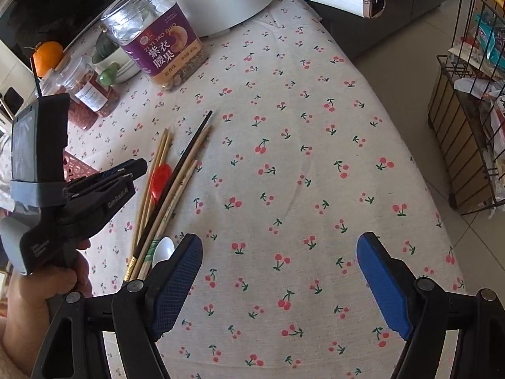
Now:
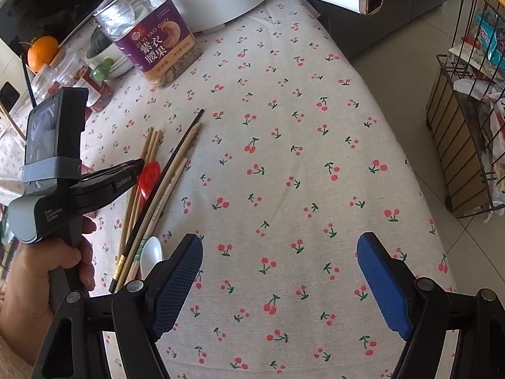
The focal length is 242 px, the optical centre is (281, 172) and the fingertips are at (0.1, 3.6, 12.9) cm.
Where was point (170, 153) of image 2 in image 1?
[180, 155]
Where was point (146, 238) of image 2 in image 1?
[157, 238]
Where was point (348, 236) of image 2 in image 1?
[360, 231]
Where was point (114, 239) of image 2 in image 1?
[124, 240]
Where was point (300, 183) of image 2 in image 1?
[311, 181]
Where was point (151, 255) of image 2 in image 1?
[163, 255]
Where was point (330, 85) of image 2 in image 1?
[336, 86]
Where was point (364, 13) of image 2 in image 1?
[368, 16]
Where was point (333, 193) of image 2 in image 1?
[344, 190]
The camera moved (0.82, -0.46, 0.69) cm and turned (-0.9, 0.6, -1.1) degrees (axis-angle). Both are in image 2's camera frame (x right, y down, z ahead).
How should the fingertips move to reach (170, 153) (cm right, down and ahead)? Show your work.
Match in image 1: (180, 155)
Lens distortion: small
With the camera's turn undone = (180, 155) rotated by (0.9, -0.6, 1.1) degrees = (177, 149)
Disparity in x = 177 - 170 = 7 px, too small to triangulate
Depth by eye ≈ 26.9 cm
Right of the camera ≈ -13.3 cm
Down from the camera ≈ -2.4 cm
From the fingertips = (right, down, depth) - fingertips = (-13.3, -2.4, 26.9) - (0.1, 3.6, 12.9) = (-13.4, -6.0, 14.0) cm
Between the fingers? no
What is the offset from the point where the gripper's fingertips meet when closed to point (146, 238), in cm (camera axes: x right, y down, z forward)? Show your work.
Match in image 1: (157, 238)
Lens distortion: too large to triangulate
Depth by eye ≈ 22.3 cm
Right of the camera ≈ -14.5 cm
Down from the camera ≈ 7.0 cm
From the fingertips = (right, down, depth) - fingertips = (-14.5, 7.0, 22.3) - (0.1, 3.6, 12.9) = (-14.6, 3.4, 9.4) cm
Between the fingers? no
